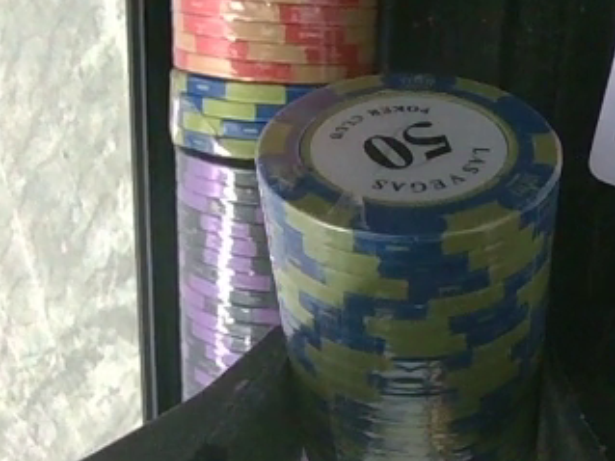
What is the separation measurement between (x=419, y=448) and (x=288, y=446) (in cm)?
2.1

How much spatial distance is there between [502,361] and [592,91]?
2.30 inches

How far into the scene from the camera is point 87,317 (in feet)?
0.908

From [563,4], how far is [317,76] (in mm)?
46

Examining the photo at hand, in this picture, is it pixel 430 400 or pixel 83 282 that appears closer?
pixel 430 400

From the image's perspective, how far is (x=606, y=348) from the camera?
0.144m

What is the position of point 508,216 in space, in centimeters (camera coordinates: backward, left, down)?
(-9.9, -2.4, -0.2)

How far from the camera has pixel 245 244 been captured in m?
0.159

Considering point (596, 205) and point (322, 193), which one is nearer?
point (322, 193)

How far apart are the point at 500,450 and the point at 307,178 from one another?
0.052m

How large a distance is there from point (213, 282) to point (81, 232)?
0.114 meters

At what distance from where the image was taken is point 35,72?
0.263 m

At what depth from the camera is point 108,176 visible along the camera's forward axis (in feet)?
0.832

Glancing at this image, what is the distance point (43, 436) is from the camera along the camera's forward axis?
1.020ft

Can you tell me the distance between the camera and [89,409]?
290 millimetres

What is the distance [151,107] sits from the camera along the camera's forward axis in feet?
0.593

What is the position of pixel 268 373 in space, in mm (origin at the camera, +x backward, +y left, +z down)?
(-120, 5, 20)

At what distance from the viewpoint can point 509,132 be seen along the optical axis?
11.2 centimetres

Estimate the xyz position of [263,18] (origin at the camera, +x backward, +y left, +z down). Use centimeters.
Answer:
(-14.5, 0.7, -3.6)

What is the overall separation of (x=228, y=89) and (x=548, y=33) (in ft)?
0.192

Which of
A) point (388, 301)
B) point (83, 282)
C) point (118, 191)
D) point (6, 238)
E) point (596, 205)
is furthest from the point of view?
point (6, 238)

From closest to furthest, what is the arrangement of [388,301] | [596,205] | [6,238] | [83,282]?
[388,301], [596,205], [83,282], [6,238]
